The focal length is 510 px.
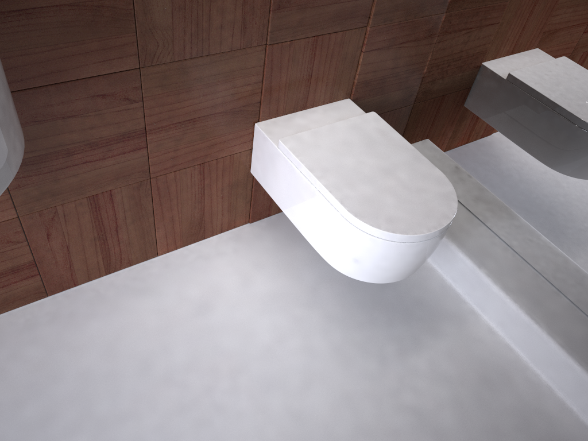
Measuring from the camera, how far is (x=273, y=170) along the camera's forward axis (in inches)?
54.4

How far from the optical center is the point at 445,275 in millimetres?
1634

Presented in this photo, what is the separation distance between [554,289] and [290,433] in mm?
877

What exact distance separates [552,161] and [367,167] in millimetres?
523

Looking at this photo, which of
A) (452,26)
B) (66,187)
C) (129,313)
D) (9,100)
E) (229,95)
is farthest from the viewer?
(452,26)

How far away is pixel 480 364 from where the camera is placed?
143cm

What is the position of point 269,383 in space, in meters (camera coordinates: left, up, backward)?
(0.06, -0.42, -1.31)

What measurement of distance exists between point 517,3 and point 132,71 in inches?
38.5

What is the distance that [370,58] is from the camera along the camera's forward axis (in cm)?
145

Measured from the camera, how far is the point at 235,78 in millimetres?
1251

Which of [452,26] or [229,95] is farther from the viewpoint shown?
[452,26]

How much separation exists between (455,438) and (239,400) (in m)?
0.55

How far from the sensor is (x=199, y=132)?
130 centimetres

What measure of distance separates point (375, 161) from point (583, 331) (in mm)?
752

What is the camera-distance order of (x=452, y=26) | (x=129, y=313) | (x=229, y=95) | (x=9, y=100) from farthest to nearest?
(x=452, y=26), (x=129, y=313), (x=229, y=95), (x=9, y=100)

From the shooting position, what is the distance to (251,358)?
53.3 inches

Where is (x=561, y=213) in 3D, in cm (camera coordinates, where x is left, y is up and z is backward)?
(-73, 2, -140)

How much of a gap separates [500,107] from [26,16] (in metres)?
1.20

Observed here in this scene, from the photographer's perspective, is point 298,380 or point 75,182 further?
point 298,380

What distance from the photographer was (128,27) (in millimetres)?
1016

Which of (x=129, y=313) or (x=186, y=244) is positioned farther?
(x=186, y=244)

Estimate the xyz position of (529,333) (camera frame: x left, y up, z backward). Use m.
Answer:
(-0.66, -0.32, -1.42)

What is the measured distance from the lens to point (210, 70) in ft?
3.92
